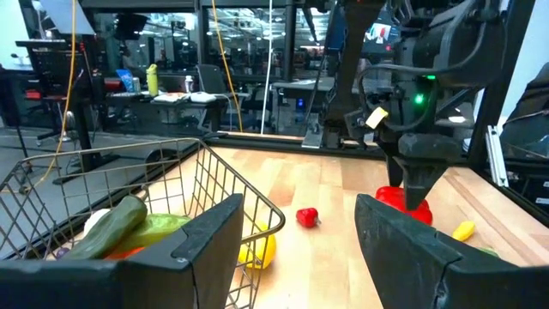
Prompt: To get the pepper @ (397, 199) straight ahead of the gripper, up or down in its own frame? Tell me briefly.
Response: Move down.

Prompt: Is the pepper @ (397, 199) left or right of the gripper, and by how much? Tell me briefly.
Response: 6 in to the right.

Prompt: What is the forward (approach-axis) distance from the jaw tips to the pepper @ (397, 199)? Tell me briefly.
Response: Around 9 in forward.

